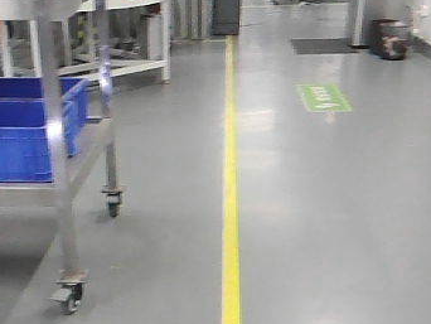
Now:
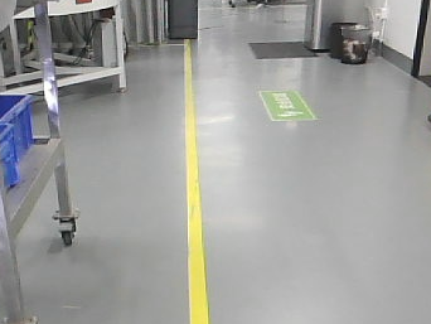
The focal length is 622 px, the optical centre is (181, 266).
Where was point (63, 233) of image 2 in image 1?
[110, 205]
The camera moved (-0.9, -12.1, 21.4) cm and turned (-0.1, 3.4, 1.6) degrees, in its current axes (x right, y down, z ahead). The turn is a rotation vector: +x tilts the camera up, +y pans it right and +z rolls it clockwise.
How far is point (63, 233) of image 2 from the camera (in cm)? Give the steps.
Same point in image 1: (110, 205)
Lens distortion: small
Without the rotation = (110, 205) rotated by (0.1, -3.4, -1.6) degrees = (71, 206)
Disparity in y = 206 − 233 = -27 px
Pixels from centre = 206 − 266 = -60 px
Depth = (focal length × move down − pixels from centre × move ahead) ÷ disparity = (622 × (-12.1) − (-60) × 21.4) ÷ (-27) = (-7526.2 − (-1284)) ÷ (-27) = -6242.2 ÷ (-27) = 231.2 cm
